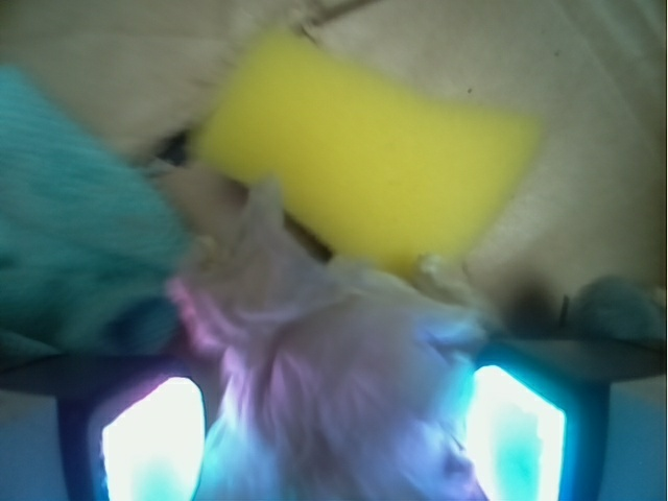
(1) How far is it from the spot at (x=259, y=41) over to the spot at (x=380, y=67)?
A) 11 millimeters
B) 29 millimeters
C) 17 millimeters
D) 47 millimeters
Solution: B
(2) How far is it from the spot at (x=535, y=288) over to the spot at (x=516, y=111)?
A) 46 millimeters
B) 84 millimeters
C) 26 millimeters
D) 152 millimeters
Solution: A
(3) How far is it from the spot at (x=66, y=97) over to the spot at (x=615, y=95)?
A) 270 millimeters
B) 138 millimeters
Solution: B
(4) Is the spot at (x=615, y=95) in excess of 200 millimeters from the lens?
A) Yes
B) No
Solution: B
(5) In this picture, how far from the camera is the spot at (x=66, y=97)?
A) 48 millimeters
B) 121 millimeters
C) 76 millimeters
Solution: C
